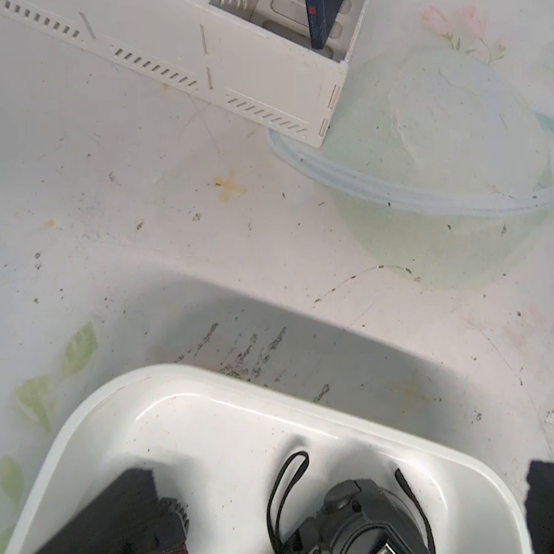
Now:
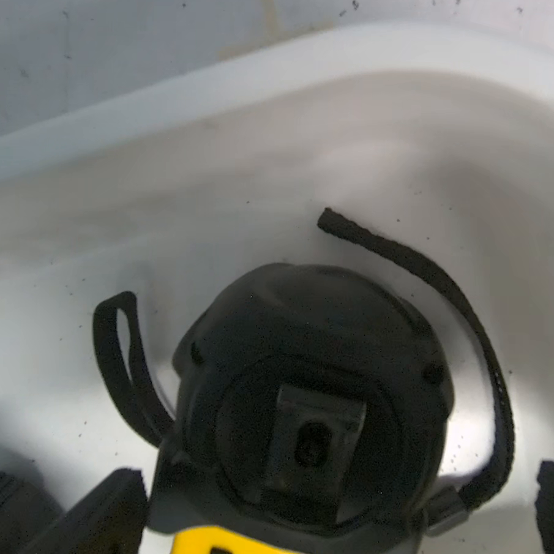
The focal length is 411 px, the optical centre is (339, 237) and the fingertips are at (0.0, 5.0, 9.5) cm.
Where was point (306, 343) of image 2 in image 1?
[397, 528]
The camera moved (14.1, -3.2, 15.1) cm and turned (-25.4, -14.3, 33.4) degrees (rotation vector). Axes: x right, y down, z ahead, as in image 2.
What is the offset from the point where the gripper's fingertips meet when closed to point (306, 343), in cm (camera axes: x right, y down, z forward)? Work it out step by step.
In image 1: (397, 528)
Lens distortion: small
Corrected for the turn = (397, 528) rotated by (25.4, 14.3, -33.4) degrees = (581, 234)
Parallax in x = 581 - 306 = 275 px
Pixels from centre = 581 - 339 = 242 px
Depth = (focal length · move right - pixels from centre · move ahead) / parallax = (411 · 14.1 - 242 · 15.1) / 275 = (5795.1 - 3654.2) / 275 = 2140.9 / 275 = 7.8 cm
Right of the camera = (x - centre x) · depth / focal length = (306 - 339) · 7.8 / 411 = -0.6 cm
Down from the camera = (y - centre y) · depth / focal length = (343 - 237) · 7.8 / 411 = 2.0 cm
From the fingertips = (right, down, depth) - fingertips = (-0.6, 2.0, 7.8) - (0.0, 5.0, 9.5) = (-0.6, -3.0, -1.7) cm
Between the fingers? no
